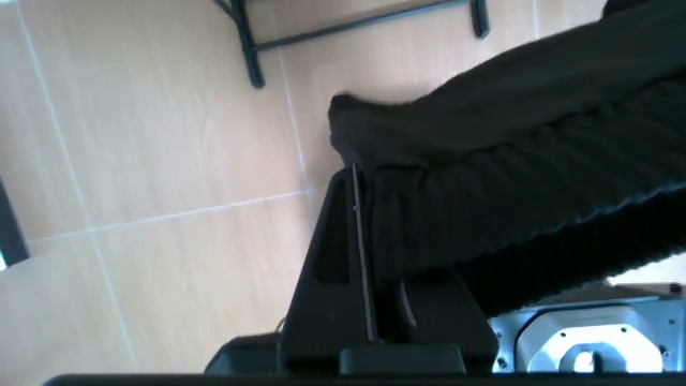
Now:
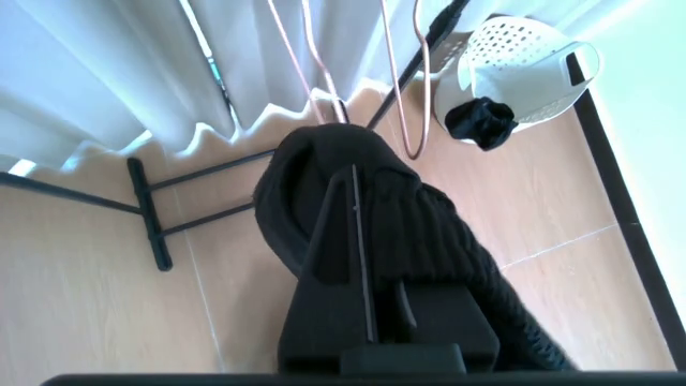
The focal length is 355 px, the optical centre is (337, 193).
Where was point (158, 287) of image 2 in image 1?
[251, 106]
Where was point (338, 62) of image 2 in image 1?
out of view
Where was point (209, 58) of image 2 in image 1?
out of view
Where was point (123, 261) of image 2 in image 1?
[219, 74]
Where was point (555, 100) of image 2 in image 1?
out of view
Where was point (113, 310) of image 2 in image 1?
[211, 121]
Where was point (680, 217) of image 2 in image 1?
out of view
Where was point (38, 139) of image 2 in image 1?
out of view
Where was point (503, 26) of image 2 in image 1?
out of view
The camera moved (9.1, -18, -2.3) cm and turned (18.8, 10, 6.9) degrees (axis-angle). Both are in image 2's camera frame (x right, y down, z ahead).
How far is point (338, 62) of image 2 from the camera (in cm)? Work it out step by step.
Match in image 1: out of view, so can't triangulate
Estimated depth ≈ 111.0 cm
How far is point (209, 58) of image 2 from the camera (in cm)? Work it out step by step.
Match in image 1: out of view, so can't triangulate
Estimated depth ≈ 75.4 cm
